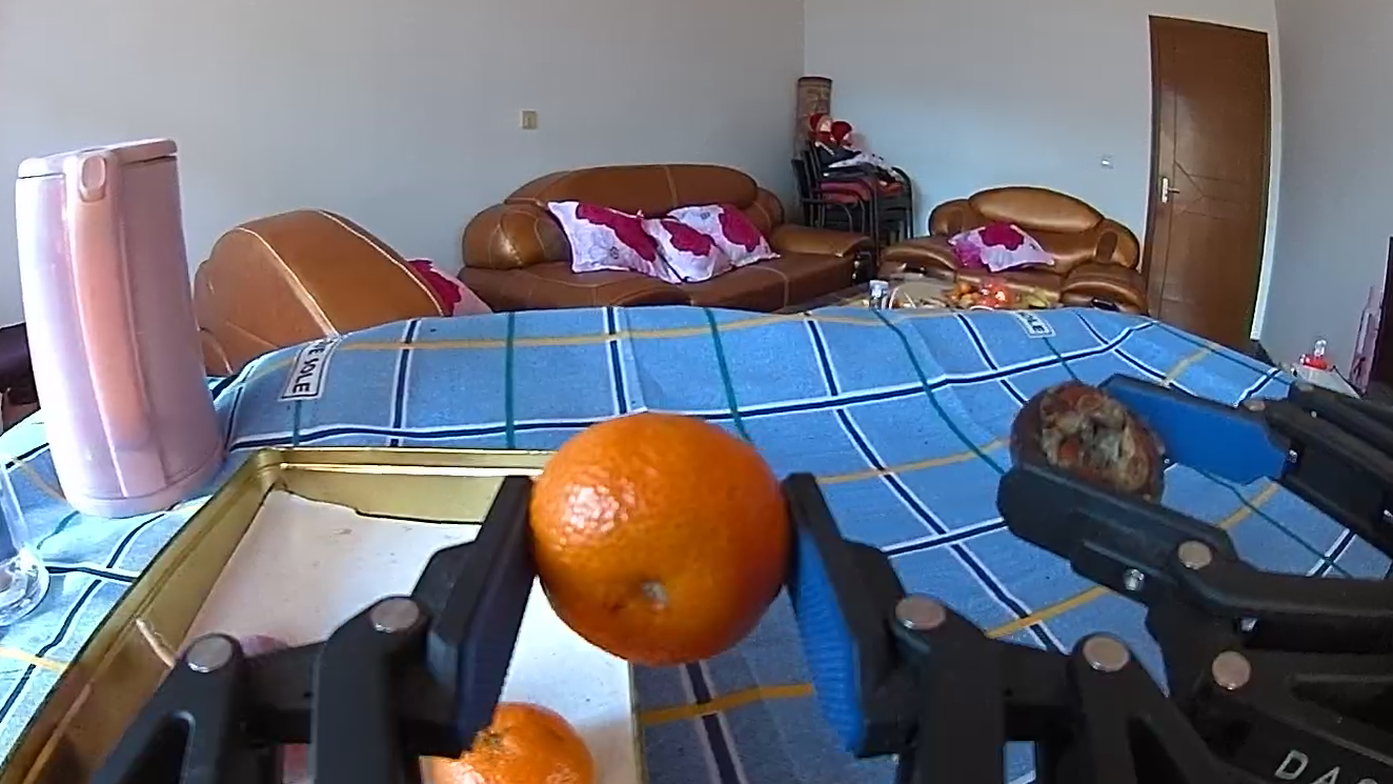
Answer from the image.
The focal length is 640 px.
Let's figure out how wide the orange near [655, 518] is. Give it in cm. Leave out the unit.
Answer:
4.2
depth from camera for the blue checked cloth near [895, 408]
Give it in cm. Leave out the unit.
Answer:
44.9
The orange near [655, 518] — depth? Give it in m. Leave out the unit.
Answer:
0.095
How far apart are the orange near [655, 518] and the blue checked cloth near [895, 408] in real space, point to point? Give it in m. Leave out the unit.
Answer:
0.396
